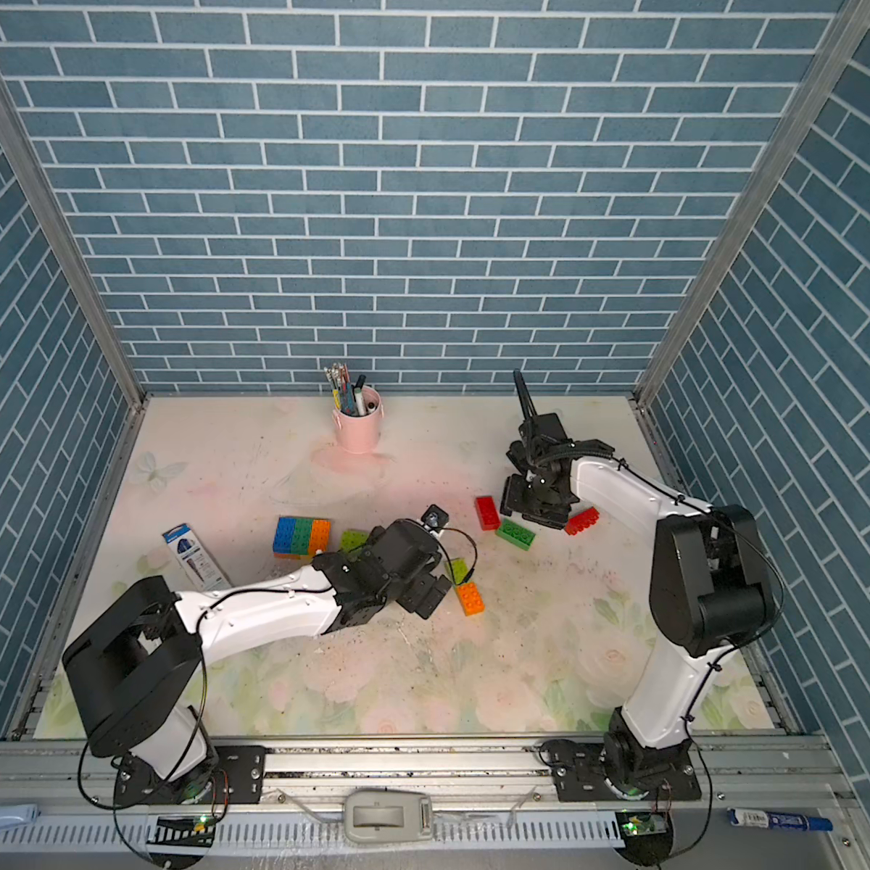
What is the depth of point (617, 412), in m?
1.220
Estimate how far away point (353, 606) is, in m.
0.601
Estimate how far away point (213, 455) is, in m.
1.123
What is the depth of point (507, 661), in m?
0.862
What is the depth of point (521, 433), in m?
0.835
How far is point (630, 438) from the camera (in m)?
1.177
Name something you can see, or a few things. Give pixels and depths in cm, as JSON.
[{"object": "dark green lego brick", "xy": [304, 528], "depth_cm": 96.9}, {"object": "white blue small box", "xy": [195, 558], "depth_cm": 95.3}, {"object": "pens in cup", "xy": [346, 396], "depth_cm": 103.6}, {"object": "pink pen cup", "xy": [359, 434], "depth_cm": 107.7}]
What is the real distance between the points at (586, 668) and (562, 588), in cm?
13.9
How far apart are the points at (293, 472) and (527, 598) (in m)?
0.508
